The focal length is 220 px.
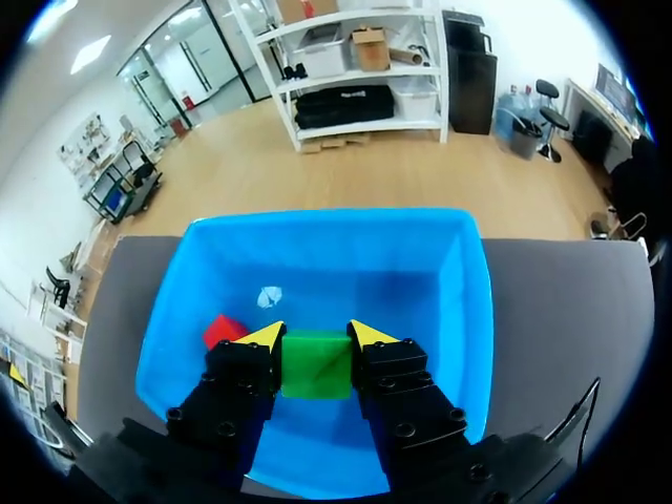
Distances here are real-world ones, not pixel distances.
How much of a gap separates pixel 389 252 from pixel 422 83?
1.669 m

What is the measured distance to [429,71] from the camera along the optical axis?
2.918ft

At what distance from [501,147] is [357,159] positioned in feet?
3.708

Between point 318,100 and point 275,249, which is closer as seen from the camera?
point 275,249

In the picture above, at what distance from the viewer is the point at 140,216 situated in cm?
194.0

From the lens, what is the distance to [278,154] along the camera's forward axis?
165.3 cm

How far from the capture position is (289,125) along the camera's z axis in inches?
56.86

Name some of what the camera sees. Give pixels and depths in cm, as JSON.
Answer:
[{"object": "green cube", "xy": [316, 364], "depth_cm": 8.7}, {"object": "red cube", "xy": [223, 329], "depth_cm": 15.7}]

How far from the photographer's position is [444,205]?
1.031 metres

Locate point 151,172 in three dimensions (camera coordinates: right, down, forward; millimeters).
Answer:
(-2387, -1000, 2279)

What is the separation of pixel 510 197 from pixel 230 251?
1399mm

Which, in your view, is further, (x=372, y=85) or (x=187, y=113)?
(x=187, y=113)

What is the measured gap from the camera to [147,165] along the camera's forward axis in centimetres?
222.6

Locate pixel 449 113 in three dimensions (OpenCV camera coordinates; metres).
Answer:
(0.994, -1.035, 1.326)

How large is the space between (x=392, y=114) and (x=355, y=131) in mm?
291

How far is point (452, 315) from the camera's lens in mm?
121

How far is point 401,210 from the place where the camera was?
0.125 metres
